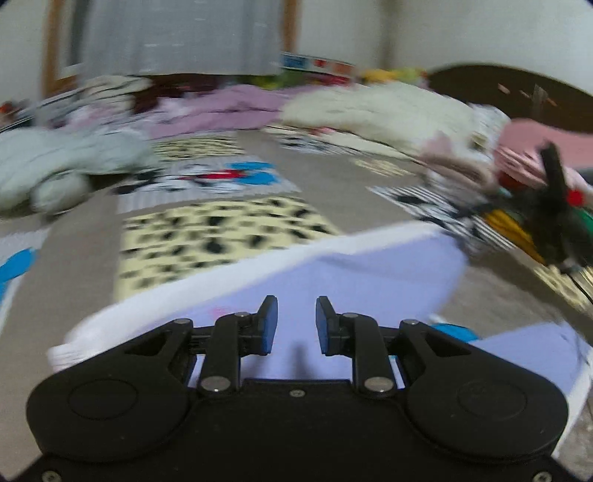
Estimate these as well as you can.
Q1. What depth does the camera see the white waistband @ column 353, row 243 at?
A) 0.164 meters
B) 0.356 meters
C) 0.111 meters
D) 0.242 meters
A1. B

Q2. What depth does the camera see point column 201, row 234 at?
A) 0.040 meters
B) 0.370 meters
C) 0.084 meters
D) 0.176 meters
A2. B

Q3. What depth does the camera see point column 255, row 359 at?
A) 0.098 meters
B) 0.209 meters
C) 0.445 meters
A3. B

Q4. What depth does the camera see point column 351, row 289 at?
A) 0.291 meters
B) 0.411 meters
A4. A

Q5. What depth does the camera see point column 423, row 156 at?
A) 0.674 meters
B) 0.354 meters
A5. A

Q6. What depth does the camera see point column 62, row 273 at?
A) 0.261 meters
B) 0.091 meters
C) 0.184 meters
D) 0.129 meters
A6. A

